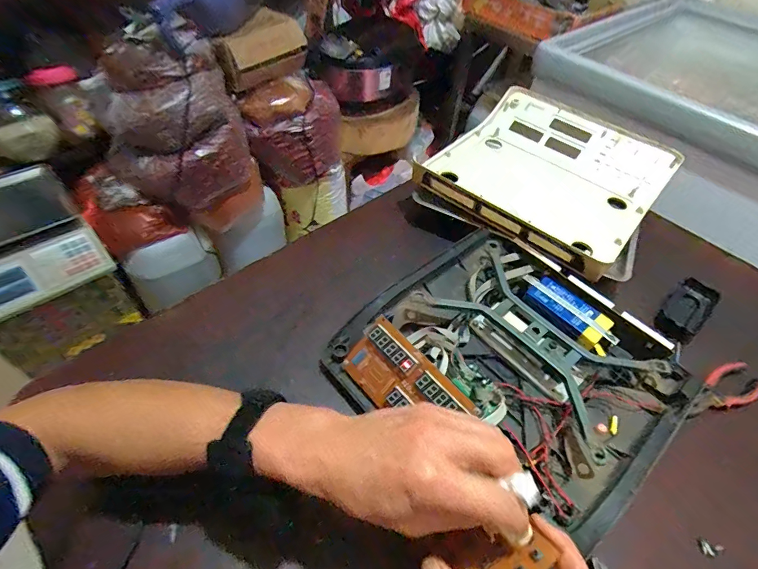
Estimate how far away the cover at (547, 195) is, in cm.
68.9
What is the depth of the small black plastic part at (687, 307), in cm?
60.1
